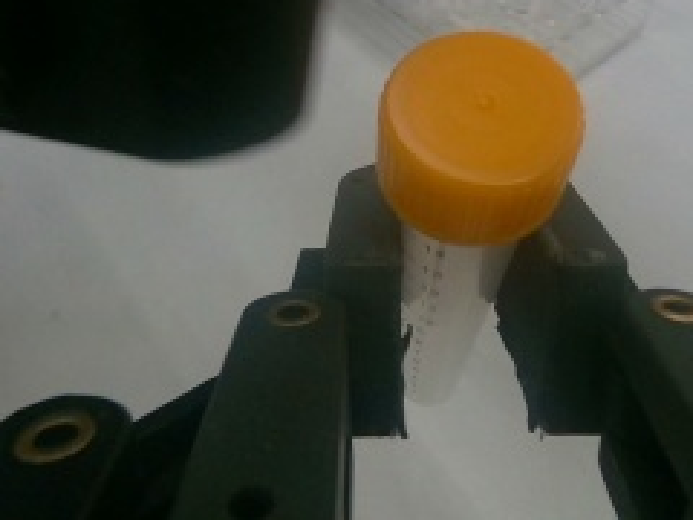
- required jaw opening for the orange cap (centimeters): 2.3
